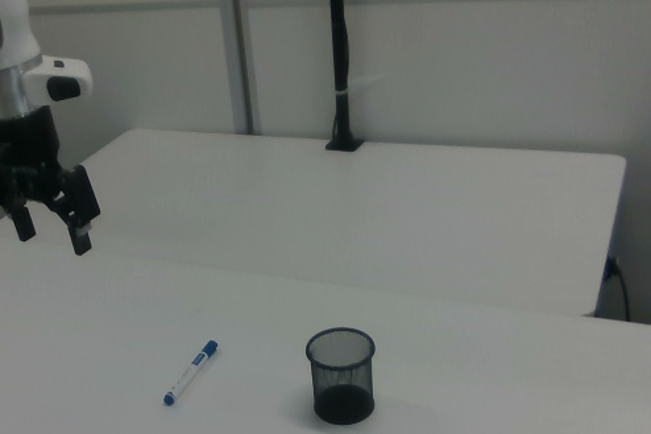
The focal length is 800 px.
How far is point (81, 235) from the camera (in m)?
0.889
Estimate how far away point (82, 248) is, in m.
0.900
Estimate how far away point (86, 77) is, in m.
0.814
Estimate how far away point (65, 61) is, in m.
0.840
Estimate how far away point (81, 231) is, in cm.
88.8
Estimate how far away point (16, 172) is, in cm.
88.4
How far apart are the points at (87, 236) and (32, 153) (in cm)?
11.2
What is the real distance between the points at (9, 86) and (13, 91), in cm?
0.6
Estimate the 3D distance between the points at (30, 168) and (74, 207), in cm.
6.6
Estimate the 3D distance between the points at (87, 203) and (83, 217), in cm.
2.1
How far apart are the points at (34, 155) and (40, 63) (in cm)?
9.2
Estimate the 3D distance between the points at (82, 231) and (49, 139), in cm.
10.6
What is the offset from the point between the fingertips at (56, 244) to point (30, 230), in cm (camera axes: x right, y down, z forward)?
-3.5, -1.9, 2.2
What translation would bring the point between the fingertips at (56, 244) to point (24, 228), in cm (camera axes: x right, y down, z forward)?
-4.0, -2.0, 1.3
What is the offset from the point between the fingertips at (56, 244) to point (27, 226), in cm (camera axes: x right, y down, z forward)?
-3.8, -2.3, 1.6
